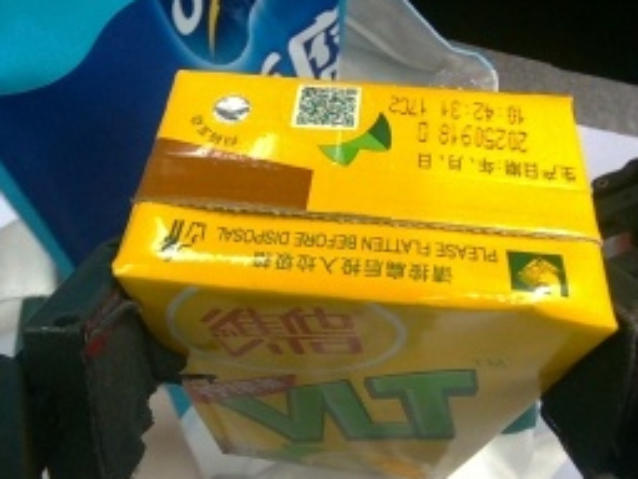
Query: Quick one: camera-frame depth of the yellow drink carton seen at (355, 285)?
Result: 2.9 in
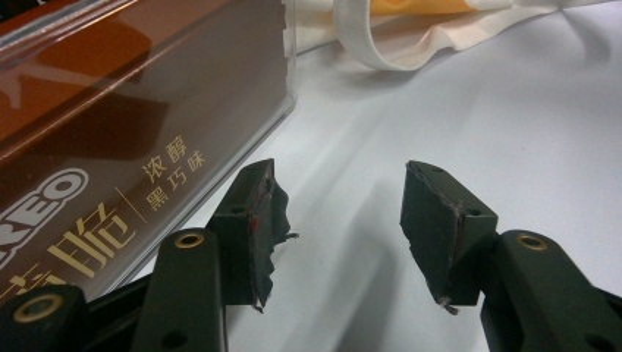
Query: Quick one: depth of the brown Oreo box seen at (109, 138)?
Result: 3.1 in
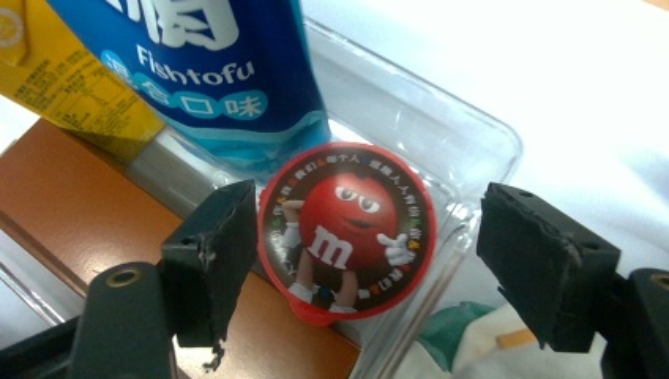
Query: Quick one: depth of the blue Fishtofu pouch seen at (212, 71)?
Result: 3.7 in
